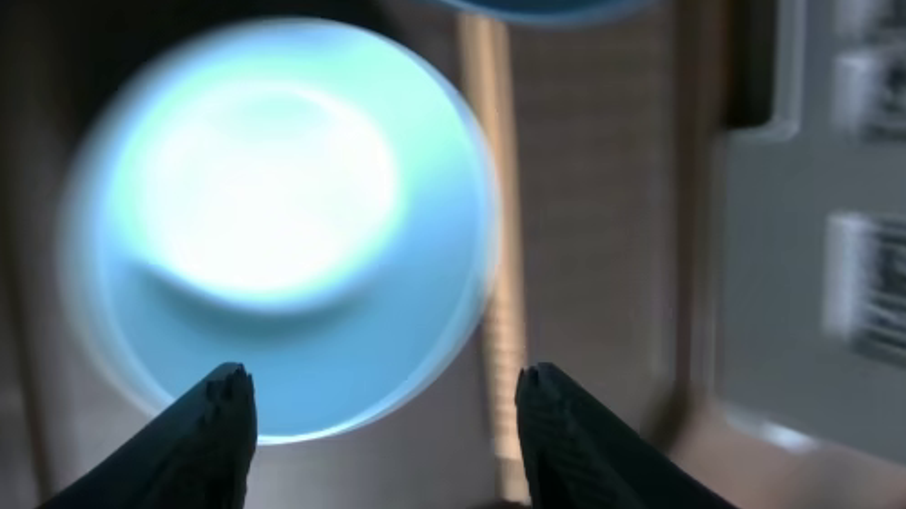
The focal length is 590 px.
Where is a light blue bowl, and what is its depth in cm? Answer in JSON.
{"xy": [345, 319], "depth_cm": 21.4}
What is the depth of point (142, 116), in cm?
18.6
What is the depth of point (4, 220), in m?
0.174
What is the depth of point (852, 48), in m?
0.248
